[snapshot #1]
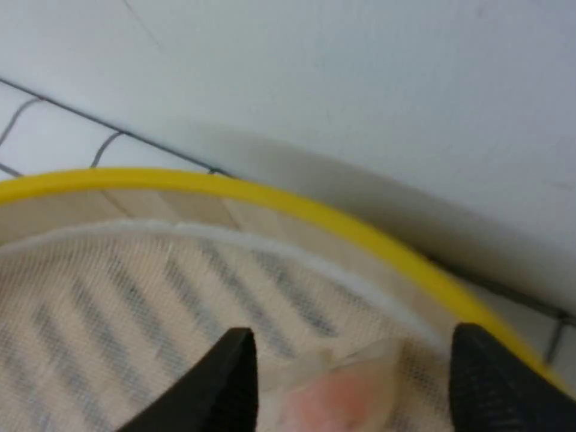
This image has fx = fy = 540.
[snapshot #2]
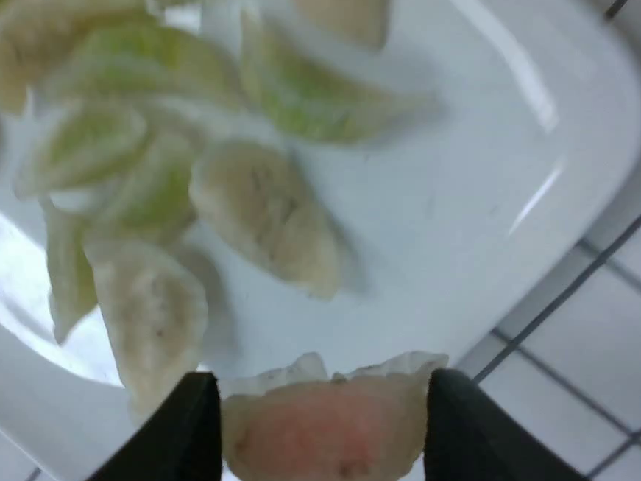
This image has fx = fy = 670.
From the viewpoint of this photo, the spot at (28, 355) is 0.26 m away.
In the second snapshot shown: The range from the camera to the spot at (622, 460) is 0.24 m.
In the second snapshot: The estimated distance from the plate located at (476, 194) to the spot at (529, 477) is 0.14 m.
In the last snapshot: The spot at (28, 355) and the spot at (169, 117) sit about 0.11 m from each other.
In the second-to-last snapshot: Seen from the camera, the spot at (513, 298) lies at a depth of 0.20 m.
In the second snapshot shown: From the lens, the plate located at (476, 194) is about 0.21 m away.
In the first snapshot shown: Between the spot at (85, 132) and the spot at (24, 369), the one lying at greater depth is the spot at (85, 132).
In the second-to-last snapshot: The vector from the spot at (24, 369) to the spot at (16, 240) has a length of 0.05 m.
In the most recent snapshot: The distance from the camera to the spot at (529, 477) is 0.08 m.
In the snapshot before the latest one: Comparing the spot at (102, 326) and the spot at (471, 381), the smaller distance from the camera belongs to the spot at (471, 381).
